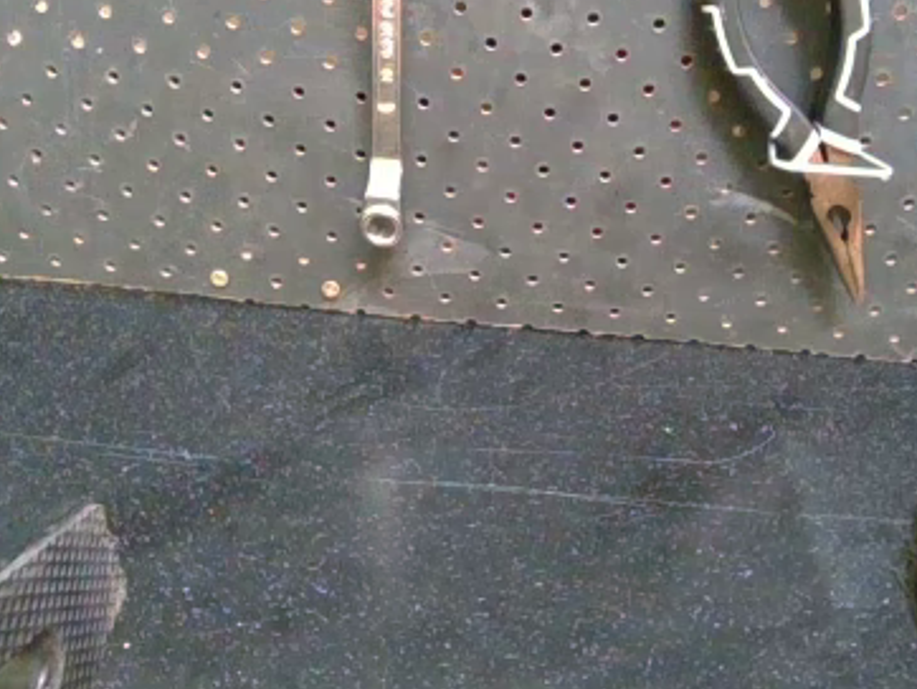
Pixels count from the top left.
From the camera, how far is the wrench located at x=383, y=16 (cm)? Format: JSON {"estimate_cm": 31.7}
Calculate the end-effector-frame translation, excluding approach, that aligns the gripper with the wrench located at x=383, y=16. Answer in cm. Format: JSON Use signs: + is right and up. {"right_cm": -5.8, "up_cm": 1.2}
